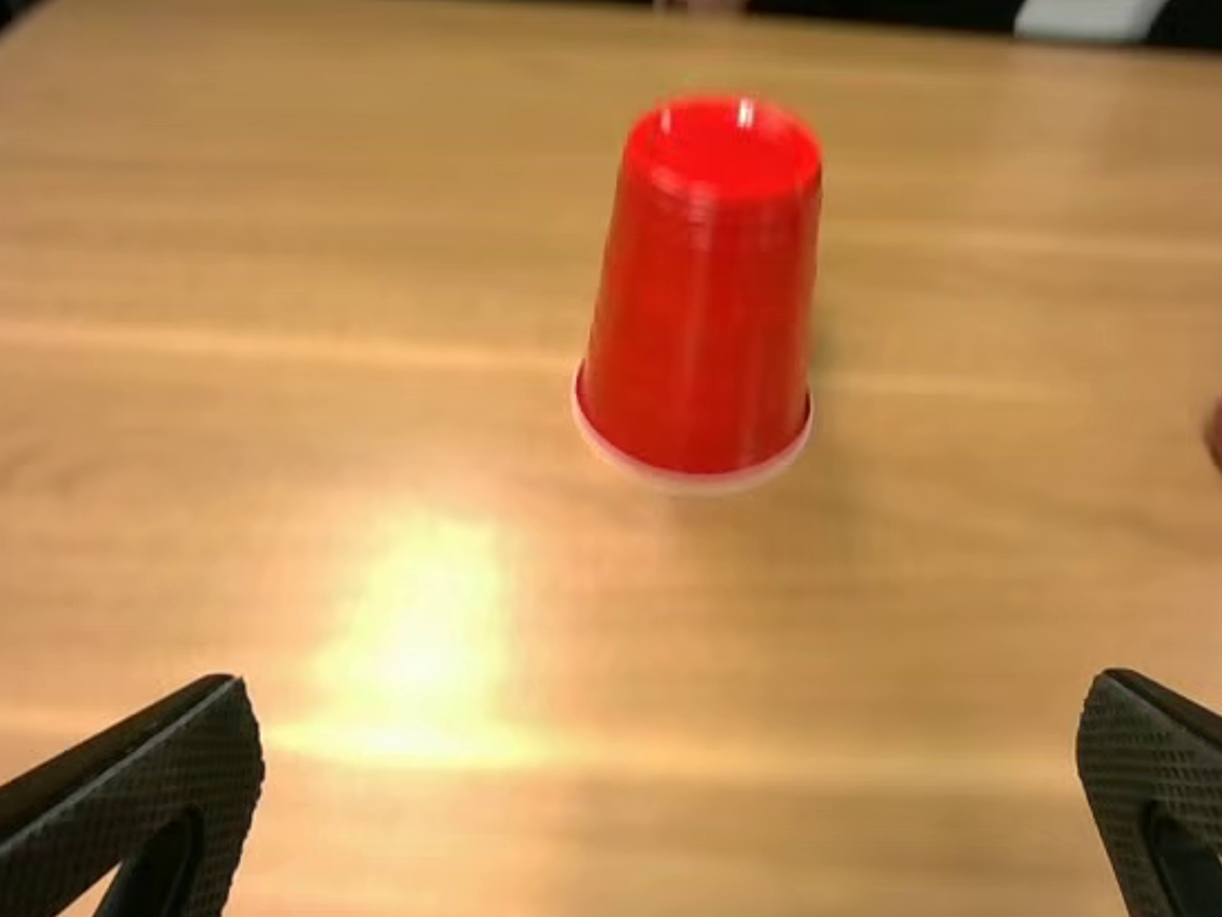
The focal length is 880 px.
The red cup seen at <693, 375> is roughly 70 mm across.
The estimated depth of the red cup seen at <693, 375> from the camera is 294 mm.
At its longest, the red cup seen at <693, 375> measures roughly 133 mm.
